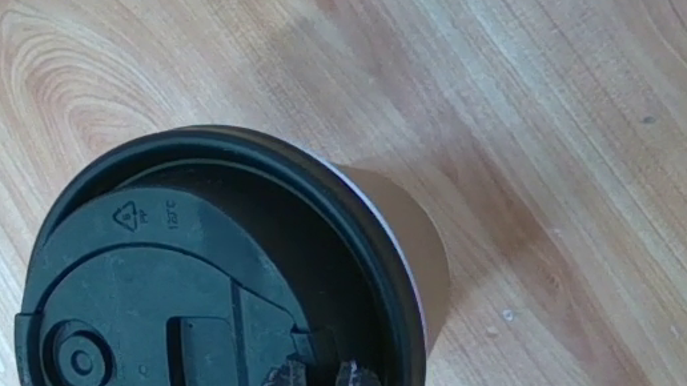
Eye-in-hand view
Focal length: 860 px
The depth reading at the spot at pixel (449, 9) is 0.248 m.
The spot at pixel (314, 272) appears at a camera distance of 0.153 m.
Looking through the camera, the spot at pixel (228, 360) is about 0.157 m away.
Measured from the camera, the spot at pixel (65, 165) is 0.294 m away.
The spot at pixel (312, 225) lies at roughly 0.159 m from the camera.
